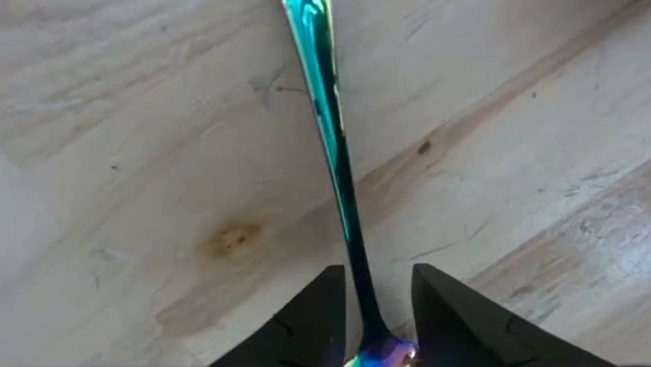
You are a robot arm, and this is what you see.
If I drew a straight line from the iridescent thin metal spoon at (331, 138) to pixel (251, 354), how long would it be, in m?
0.056 meters.

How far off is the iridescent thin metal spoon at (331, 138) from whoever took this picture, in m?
0.101 meters.

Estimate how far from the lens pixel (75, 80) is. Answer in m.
0.094 meters.

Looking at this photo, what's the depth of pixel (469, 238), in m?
0.122 meters.

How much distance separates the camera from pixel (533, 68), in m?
0.111 meters.

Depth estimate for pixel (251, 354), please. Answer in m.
0.060 meters.

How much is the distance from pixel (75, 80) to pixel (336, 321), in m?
0.077 meters.

